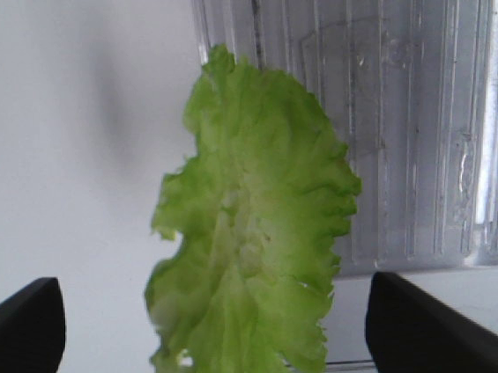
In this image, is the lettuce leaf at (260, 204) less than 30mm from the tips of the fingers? no
